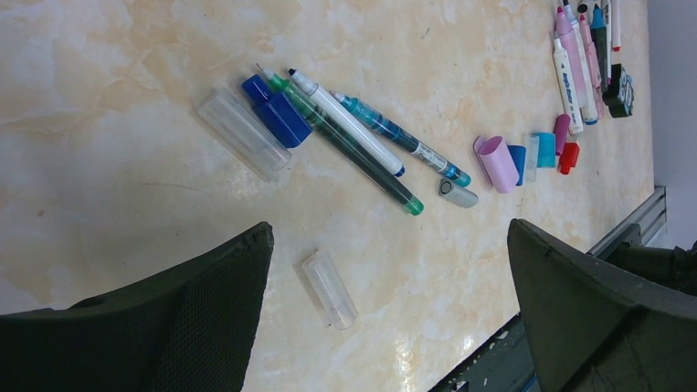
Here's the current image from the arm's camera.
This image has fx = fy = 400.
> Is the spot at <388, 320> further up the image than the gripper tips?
No.
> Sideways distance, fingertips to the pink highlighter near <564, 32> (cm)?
It's 16.7 cm to the right.
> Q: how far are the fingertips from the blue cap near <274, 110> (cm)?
7.0 cm, roughly.
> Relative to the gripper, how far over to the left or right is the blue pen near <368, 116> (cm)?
1.3 cm to the left to line up with the blue pen near <368, 116>.
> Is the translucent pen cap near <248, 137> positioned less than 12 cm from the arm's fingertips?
yes
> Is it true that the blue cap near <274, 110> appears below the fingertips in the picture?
No.
